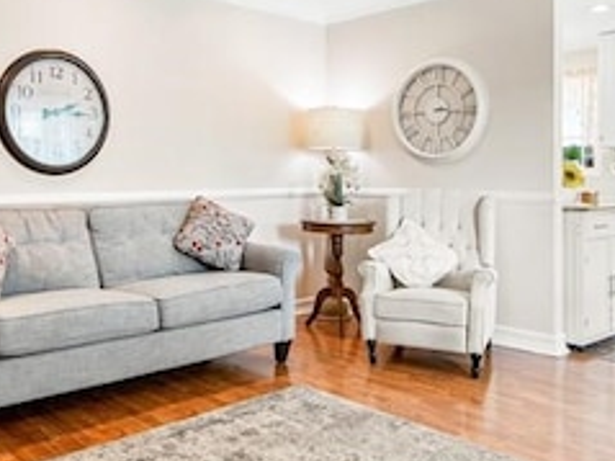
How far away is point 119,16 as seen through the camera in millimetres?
3913

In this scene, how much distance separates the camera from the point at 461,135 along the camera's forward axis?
4.60 meters

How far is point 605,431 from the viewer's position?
3.12m

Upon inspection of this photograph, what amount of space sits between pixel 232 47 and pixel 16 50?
1.62 meters

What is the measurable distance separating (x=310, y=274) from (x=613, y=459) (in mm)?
2783

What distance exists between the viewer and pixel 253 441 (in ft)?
9.09

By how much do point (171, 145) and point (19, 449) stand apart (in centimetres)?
222

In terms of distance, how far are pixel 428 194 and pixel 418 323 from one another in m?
0.98

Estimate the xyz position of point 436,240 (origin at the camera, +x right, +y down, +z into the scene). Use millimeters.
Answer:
(751, 45, 4311)

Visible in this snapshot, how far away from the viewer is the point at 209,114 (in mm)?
4487

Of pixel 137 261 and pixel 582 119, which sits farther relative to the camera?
pixel 582 119

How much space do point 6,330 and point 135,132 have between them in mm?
1777

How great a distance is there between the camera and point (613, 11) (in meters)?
5.63

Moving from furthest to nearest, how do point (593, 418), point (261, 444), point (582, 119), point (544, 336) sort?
point (582, 119), point (544, 336), point (593, 418), point (261, 444)

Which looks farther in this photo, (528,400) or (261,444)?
(528,400)

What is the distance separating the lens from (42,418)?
2928 mm

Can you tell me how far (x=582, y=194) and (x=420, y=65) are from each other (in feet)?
4.74

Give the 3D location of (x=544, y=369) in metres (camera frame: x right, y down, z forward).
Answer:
(1.27, 0.75, 4.03)

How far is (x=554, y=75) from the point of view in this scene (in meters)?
4.17

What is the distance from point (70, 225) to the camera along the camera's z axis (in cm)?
349

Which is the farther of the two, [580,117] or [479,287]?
[580,117]

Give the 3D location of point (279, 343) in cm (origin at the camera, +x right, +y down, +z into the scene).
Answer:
(-19, 63, 384)

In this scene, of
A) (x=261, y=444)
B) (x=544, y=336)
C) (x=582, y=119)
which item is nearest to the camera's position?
(x=261, y=444)
